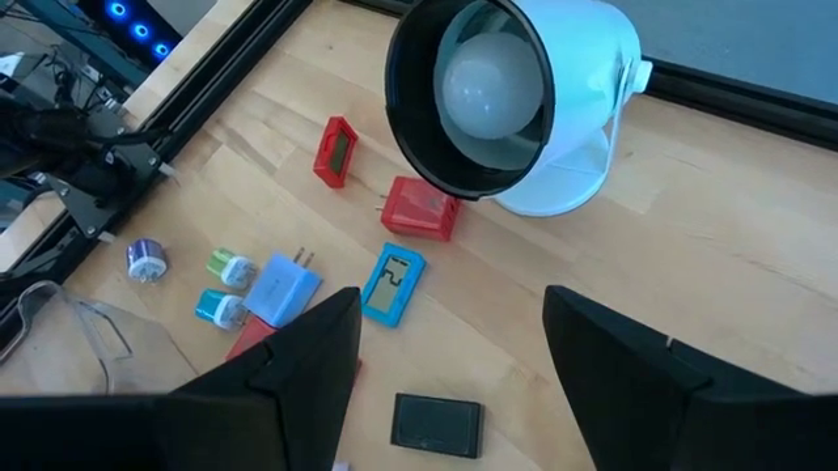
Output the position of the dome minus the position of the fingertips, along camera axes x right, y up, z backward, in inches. (1.9, 3.6, -4.8)
